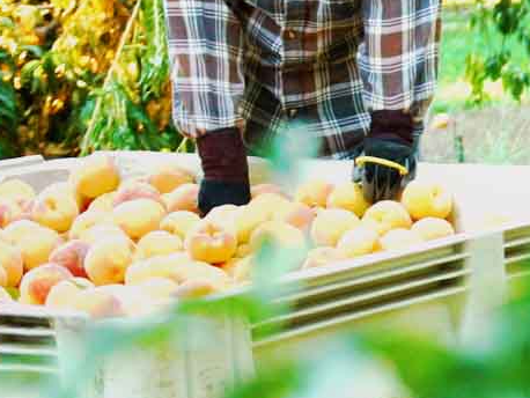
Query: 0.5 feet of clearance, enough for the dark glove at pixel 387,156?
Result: yes
